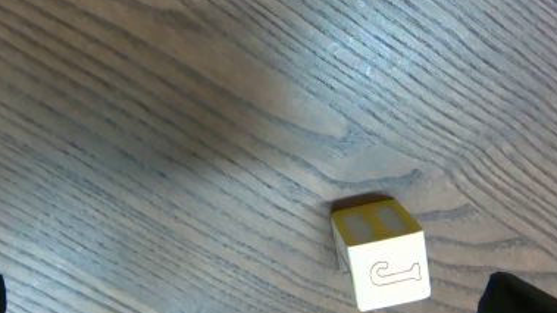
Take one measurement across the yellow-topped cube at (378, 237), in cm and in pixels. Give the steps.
Physical size ≈ 4.6 cm
Opposite edges: (371, 194), (391, 305)
Apparent size = √((391 - 371)² + (305 - 194)²) = 113 px
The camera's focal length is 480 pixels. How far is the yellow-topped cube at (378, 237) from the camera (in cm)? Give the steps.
Depth = focal length × physical size / apparent size = 480 × 4.6 / 113 = 19.5 cm
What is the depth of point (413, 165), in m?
0.204
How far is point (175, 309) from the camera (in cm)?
22.2
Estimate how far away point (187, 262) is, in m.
0.215
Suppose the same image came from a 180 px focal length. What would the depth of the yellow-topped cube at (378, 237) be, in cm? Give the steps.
Depth = focal length × physical size / apparent size = 180 × 4.6 / 113 = 7.3 cm
